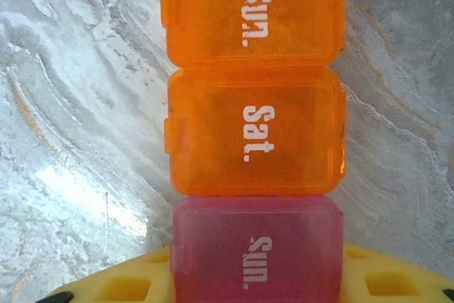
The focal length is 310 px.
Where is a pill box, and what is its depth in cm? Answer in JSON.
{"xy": [251, 132], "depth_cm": 6.8}
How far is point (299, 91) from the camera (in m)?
0.07
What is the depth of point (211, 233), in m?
0.07
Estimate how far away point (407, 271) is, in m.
0.07
